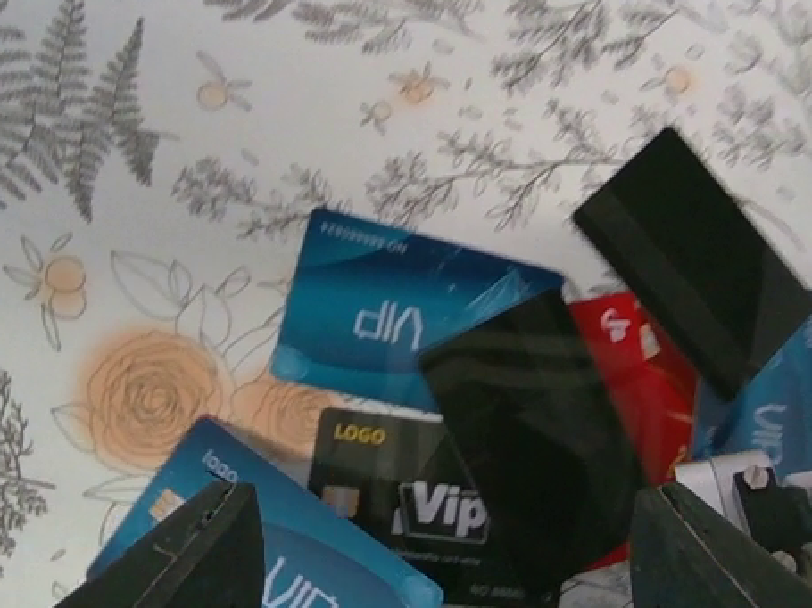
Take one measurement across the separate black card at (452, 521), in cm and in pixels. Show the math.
Actual size ≈ 9.6 cm
Opposite edges: (323, 415), (555, 605)
Size in pixels = √((555 − 323)² + (605 − 415)²) = 300 px
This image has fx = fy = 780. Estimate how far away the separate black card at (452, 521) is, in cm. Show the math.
Distance from the camera = focal length × actual size ÷ size in pixels = 780 × 9.6 ÷ 300 = 25.0 cm
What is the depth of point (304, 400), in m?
0.23
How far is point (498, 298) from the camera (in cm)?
25.0
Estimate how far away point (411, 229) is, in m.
0.24
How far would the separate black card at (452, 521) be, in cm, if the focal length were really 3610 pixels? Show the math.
Distance from the camera = focal length × actual size ÷ size in pixels = 3610 × 9.6 ÷ 300 = 115.5 cm
